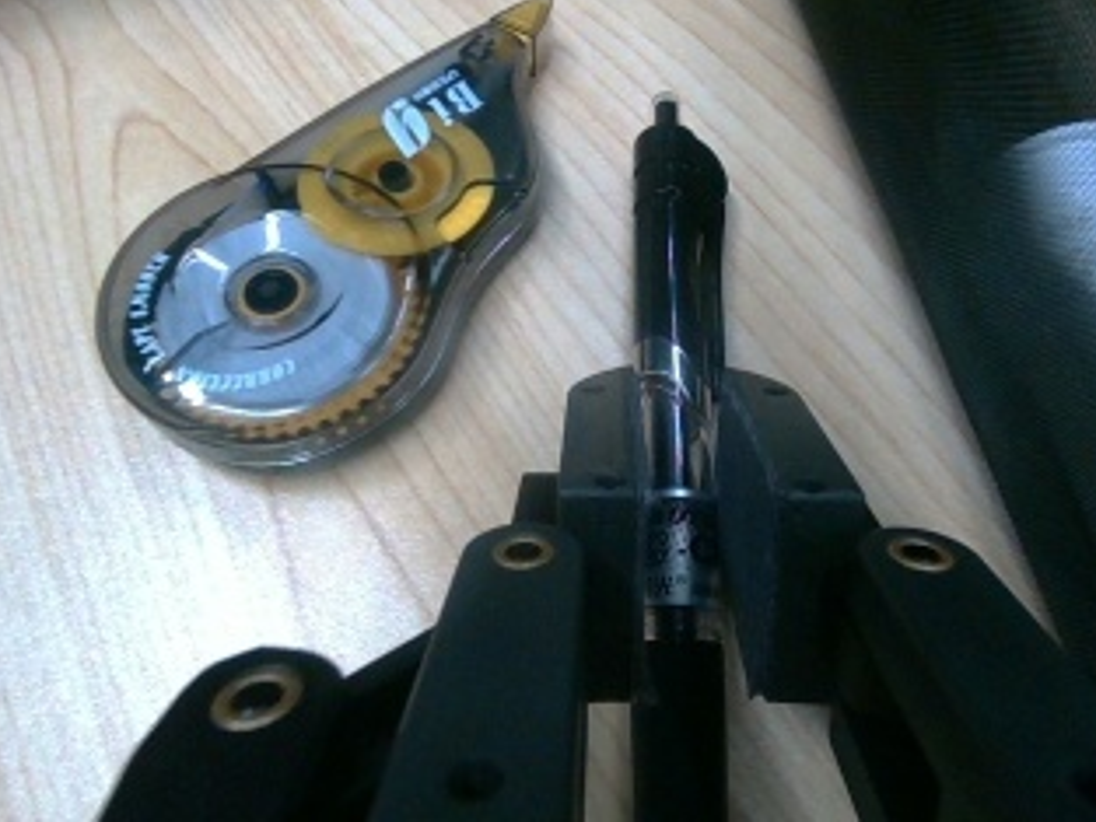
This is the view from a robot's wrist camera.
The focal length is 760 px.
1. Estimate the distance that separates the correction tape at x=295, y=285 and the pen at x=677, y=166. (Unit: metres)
0.059
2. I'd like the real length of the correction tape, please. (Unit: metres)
0.070
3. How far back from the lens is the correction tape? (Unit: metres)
0.111
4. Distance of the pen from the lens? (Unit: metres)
0.114
